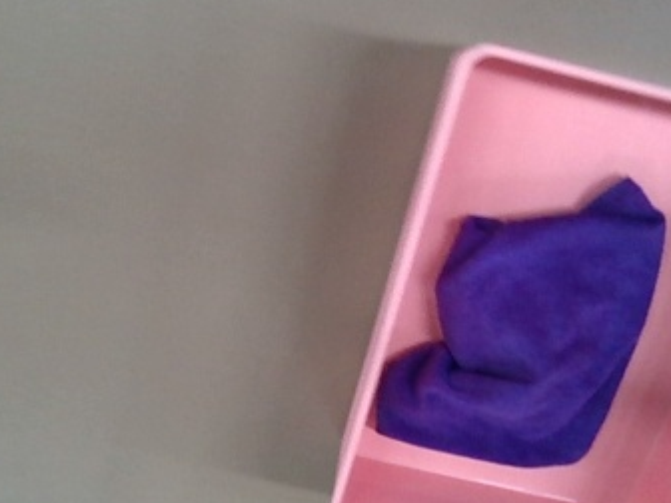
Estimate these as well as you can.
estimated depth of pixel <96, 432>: 575 mm.
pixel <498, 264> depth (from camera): 495 mm.
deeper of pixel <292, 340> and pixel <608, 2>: Pixel <292, 340>.
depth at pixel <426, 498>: 552 mm.
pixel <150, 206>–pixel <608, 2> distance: 309 mm.
